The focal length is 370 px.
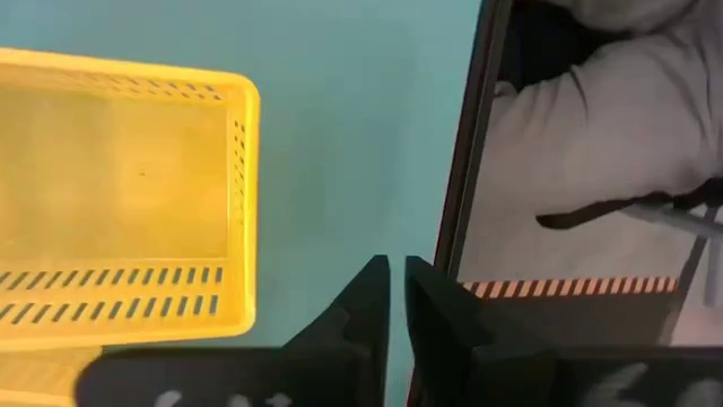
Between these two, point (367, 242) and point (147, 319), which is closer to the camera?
point (147, 319)

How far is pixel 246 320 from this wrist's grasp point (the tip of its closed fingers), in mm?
120

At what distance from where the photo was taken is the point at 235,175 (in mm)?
197

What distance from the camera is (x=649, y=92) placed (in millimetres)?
395

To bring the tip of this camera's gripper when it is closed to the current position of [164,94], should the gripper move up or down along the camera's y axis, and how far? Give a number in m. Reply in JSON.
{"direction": "up", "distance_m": 0.075}

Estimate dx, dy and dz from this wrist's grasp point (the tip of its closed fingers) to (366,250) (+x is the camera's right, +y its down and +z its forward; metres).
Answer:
(-0.009, 0.013, 0.162)

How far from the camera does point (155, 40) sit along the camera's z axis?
193mm

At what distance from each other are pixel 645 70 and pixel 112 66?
0.491 meters

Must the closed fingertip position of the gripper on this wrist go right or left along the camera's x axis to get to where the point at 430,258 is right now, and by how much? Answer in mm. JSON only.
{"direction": "right", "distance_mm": 43}

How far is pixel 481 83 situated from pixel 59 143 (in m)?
0.257

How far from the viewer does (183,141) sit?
0.687 ft

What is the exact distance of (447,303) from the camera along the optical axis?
0.074 meters

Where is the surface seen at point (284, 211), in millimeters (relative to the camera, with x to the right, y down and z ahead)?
(-53, 3, 241)

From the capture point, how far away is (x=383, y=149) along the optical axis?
0.839 ft

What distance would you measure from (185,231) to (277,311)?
0.273 feet

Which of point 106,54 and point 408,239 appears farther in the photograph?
point 408,239

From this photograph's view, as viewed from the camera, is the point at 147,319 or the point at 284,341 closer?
the point at 147,319

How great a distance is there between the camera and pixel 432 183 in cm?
27.6

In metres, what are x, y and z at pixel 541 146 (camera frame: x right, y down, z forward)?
(0.193, -0.066, 0.399)

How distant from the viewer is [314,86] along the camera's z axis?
0.748 feet

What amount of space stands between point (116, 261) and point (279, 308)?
10.4 cm

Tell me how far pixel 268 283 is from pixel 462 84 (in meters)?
0.196

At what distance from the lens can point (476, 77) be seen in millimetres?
258

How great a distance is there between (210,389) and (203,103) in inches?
7.80

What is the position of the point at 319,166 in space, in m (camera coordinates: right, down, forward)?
(-0.030, -0.027, 0.242)
